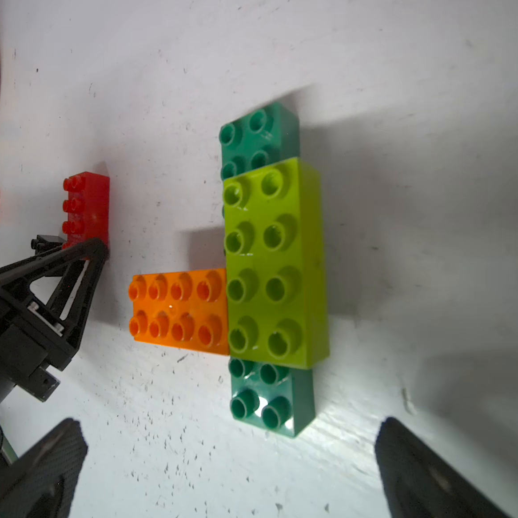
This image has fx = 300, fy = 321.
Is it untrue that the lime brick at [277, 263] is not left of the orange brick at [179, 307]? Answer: no
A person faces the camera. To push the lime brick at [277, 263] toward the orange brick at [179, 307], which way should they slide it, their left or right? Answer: right
